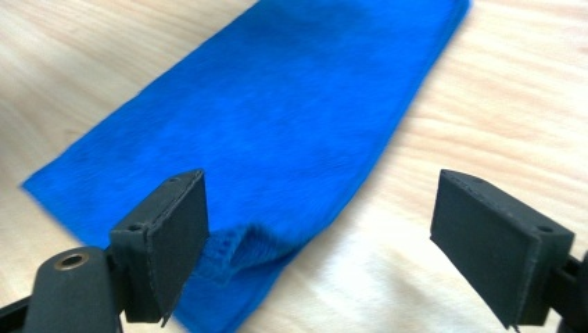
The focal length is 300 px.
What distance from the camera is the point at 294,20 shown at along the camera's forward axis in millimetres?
239

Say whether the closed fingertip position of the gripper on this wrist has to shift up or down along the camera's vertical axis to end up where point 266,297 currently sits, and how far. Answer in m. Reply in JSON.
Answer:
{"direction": "down", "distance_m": 0.050}

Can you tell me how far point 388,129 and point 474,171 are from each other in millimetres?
48

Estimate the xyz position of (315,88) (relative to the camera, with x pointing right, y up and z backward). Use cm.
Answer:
(1.4, 5.0, -19.3)

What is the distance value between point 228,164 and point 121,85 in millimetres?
121

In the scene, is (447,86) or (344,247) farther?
(447,86)

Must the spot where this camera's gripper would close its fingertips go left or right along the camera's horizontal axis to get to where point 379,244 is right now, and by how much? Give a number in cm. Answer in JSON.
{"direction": "right", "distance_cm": 3.0}

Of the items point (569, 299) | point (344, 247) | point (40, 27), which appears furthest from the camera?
point (40, 27)

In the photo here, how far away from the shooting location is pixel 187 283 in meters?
0.120

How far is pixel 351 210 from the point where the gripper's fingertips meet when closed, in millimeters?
42

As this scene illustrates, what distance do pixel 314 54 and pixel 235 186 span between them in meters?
0.113

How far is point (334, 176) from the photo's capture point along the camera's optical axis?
0.513 ft

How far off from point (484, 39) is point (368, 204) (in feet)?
0.500

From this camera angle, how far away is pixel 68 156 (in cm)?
18.1

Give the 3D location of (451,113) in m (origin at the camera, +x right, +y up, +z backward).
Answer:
(0.091, 0.030, -0.173)

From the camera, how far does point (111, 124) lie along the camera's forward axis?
19.2 cm

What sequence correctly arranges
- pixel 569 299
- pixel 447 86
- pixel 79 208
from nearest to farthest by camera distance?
pixel 569 299
pixel 79 208
pixel 447 86

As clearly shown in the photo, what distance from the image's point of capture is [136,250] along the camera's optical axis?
0.061m

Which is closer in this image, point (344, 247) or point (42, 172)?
point (344, 247)

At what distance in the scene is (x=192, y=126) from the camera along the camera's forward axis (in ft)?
0.610

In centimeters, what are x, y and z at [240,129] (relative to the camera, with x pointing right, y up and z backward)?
(-3.1, 2.2, -18.0)

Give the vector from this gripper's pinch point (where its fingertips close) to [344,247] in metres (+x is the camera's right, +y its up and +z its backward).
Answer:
(0.014, -0.031, -0.025)

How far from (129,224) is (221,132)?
0.400ft

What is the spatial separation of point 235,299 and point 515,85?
196 mm

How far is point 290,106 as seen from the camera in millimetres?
186

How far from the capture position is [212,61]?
0.220m
